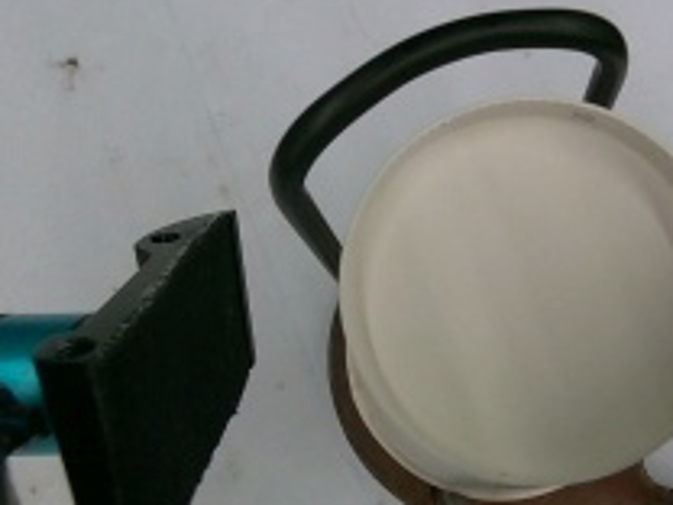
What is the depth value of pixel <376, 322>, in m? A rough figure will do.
Its depth is about 0.10 meters.
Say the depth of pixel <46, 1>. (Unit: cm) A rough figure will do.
Roughly 28 centimeters.
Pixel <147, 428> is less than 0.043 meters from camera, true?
no
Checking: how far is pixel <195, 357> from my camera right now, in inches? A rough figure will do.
Depth: 4 inches.
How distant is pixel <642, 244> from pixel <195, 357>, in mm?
I get 63 millimeters.
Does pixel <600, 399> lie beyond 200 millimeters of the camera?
no
